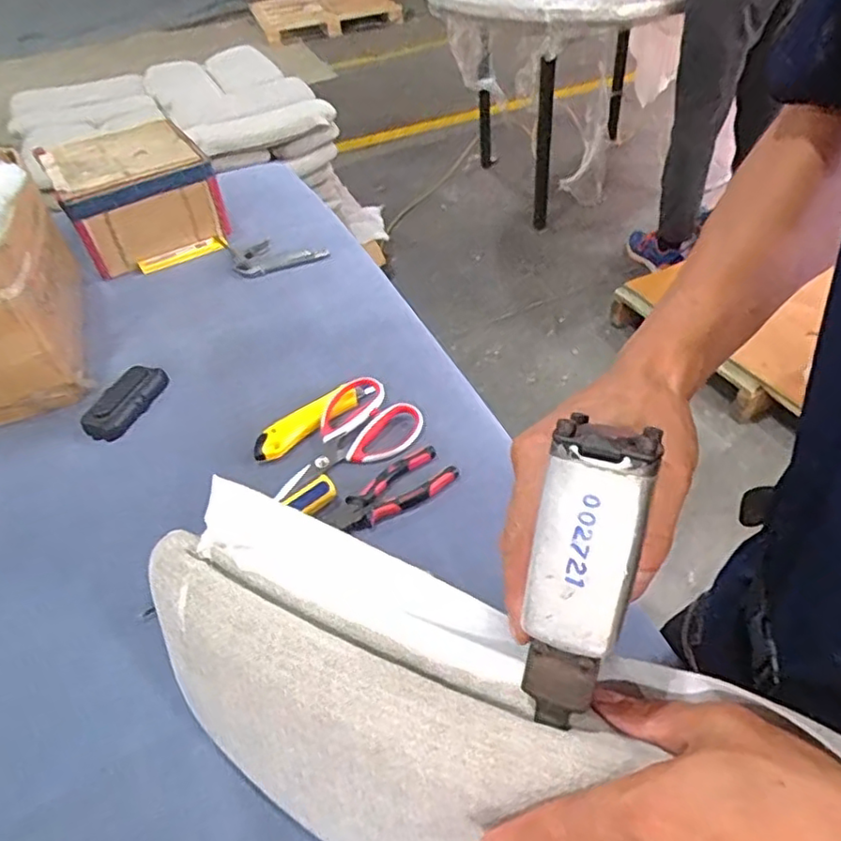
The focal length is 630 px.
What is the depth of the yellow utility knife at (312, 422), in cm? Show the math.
Edges: (254, 457), (373, 379)
Physical size across the line of sight ≈ 15.6 cm
Size in pixels = √((373 − 254)² + (457 − 379)²) = 142 px
Depth = focal length × physical size ÷ size in pixels = 630 × 15.6 ÷ 142 = 69.2 cm
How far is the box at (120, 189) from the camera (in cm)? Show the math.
Edges: (68, 218), (214, 172)
Physical size across the line of sight ≈ 24.1 cm
Size in pixels = √((214 − 68)² + (218 − 172)²) = 153 px
Depth = focal length × physical size ÷ size in pixels = 630 × 24.1 ÷ 153 = 99.2 cm
